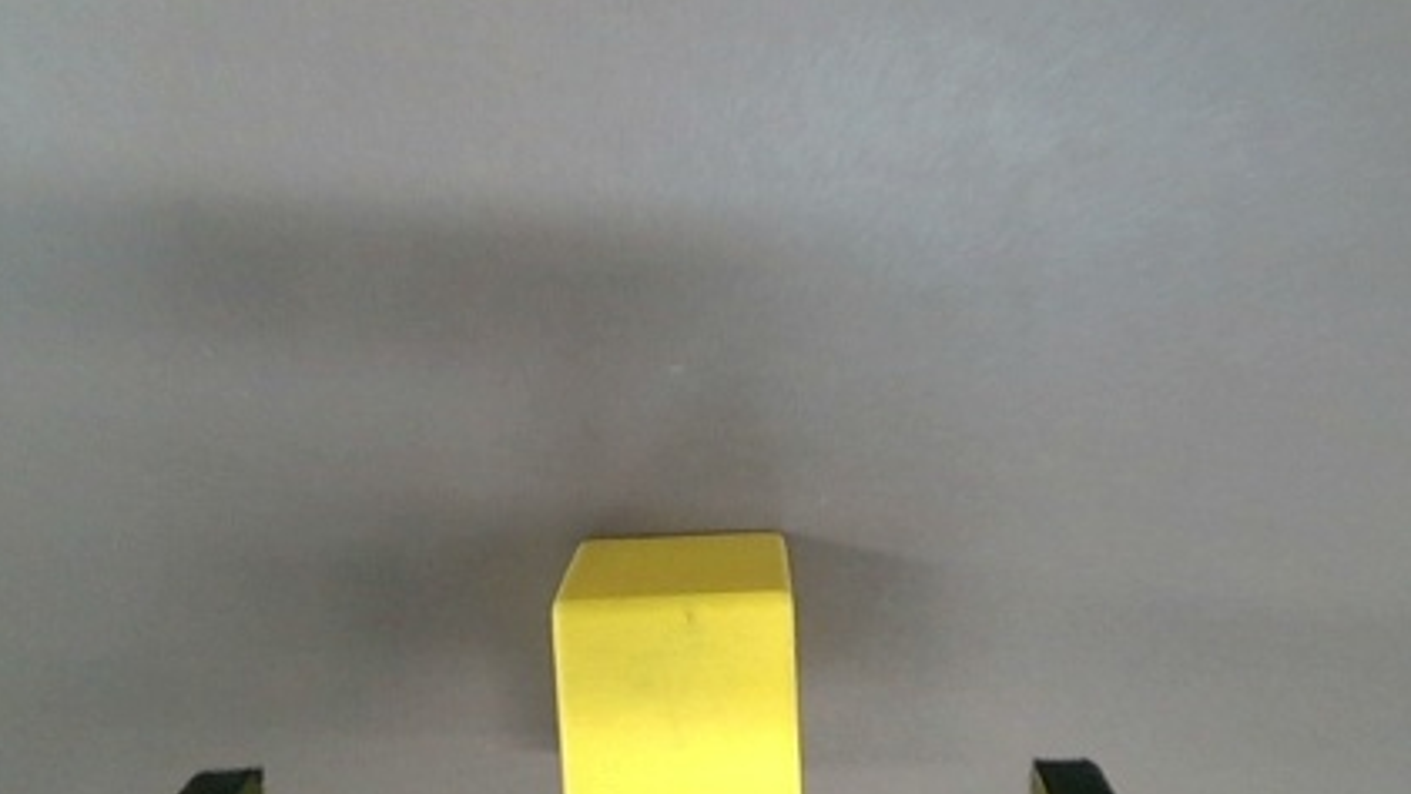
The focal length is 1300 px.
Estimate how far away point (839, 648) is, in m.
0.31
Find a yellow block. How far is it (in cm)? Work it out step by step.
Pixel: (678, 681)
Endpoints: (556, 685), (800, 674)
Apparent size = sqrt((800 - 556)^2 + (685 - 674)^2) = 244 px
Actual size ≈ 4.8 cm
Depth = focal length * actual size / apparent size = 1300 * 4.8 / 244 = 25.6 cm
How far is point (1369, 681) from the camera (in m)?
0.31
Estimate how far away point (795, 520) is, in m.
0.31
